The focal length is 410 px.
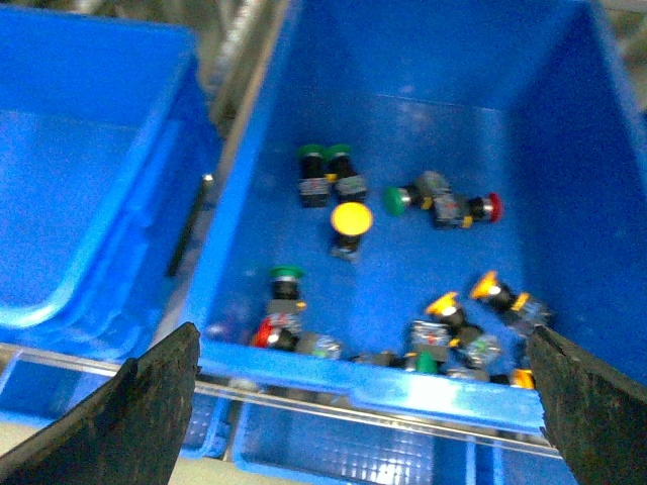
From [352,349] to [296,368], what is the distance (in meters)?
0.172

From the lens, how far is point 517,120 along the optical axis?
1.881 ft

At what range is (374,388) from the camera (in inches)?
9.34

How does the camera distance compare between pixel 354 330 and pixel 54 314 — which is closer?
pixel 54 314

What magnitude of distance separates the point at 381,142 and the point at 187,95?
262 mm

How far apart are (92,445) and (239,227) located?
9.48 inches

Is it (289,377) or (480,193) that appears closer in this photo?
(289,377)

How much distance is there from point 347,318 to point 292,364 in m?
0.184

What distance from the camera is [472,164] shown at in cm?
54.3

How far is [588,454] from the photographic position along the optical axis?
80mm

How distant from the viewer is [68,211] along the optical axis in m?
0.480

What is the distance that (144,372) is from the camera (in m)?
0.077

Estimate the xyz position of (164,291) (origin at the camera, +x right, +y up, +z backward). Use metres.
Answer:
(-0.165, -0.045, -0.416)

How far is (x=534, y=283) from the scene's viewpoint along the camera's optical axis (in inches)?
17.80

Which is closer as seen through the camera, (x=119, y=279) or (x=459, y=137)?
(x=119, y=279)

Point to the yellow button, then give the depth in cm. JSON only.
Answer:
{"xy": [351, 218], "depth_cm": 43.5}

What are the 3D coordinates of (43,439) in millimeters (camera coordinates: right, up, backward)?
(-43, -29, -61)

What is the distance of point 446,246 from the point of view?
1.562 feet
